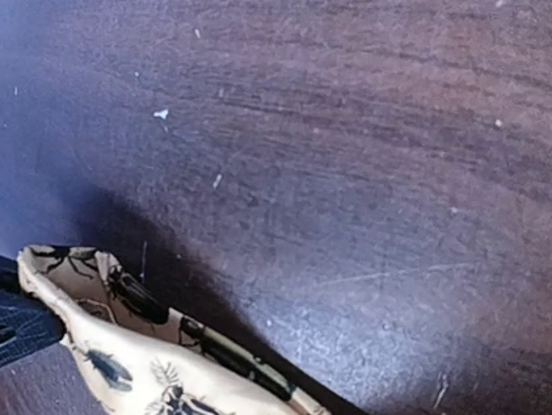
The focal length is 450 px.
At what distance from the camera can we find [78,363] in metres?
0.108

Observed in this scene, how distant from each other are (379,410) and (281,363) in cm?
2.4

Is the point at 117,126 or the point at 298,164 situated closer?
the point at 298,164

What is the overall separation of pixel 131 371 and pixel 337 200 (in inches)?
2.40

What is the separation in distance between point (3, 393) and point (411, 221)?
284 millimetres

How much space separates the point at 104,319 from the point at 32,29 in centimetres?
14.5

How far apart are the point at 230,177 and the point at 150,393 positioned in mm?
53

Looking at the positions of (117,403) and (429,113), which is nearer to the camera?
(429,113)

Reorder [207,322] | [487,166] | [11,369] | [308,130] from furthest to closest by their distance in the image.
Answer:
1. [11,369]
2. [207,322]
3. [308,130]
4. [487,166]

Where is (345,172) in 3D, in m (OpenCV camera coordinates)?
(0.013, -0.006, 0.081)

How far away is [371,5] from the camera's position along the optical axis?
75mm

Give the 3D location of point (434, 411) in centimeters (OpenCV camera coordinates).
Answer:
(2.9, 3.6, 7.0)

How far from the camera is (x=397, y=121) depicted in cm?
7.4

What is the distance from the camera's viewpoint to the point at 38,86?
6.51 inches

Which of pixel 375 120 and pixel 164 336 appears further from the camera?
pixel 164 336

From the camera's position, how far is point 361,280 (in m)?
0.080

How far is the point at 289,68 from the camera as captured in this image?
0.087 meters

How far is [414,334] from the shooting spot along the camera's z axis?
7.3cm

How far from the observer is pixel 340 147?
0.267 ft

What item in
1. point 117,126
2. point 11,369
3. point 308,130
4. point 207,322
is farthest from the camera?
point 11,369

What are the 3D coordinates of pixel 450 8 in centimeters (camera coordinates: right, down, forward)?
(3.0, -3.4, 6.6)

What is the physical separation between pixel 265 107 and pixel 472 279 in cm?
5.3

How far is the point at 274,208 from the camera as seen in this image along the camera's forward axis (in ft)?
0.299
